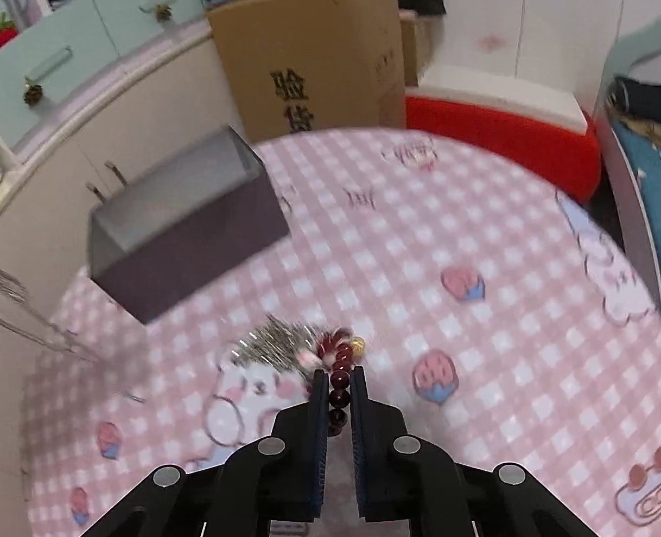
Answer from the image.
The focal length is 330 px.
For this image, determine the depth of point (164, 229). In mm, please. 197
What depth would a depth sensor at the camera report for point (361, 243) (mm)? 247
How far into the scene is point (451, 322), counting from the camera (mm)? 197
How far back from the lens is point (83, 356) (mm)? 231
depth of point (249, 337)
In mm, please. 216
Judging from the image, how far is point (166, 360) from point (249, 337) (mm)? 67
